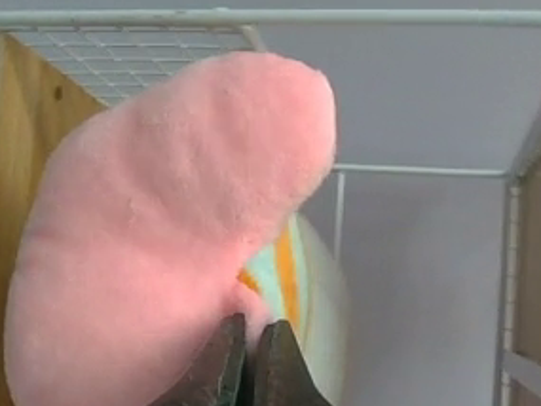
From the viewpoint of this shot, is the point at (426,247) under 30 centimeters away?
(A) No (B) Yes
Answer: A
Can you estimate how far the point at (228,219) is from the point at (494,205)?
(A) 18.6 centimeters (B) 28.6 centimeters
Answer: B
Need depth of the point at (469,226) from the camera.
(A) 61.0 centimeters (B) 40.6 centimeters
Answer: B
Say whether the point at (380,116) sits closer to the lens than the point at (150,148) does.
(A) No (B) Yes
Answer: A
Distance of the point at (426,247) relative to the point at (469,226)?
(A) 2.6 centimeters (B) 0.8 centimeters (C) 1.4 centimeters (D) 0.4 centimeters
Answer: A
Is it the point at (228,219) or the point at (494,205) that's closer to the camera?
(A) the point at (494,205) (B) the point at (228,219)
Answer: B
